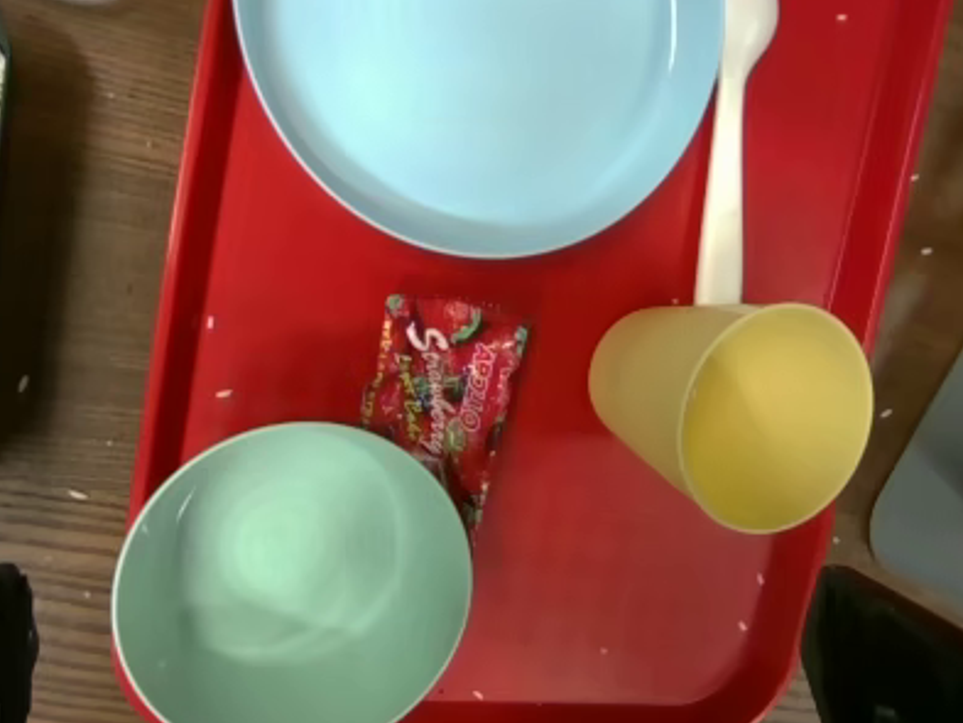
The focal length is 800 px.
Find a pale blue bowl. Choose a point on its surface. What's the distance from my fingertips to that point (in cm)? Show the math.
Where the fingertips would meet: at (417, 606), depth ≈ 9.5 cm
Pale blue bowl: at (481, 18), depth ≈ 30.1 cm
Forward = object depth - fingertip depth = 30.1 - 9.5 = 20.6 cm
Right of the fingertips ≈ 2.2 cm
Down from the fingertips ≈ -15.0 cm
Distance = √(forward² + right² + down²) = √(20.6² + 2.2² + (-15.0)²) = 25.6 cm
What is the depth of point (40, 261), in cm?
27.7
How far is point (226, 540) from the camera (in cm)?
30.1
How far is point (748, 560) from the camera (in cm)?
36.8
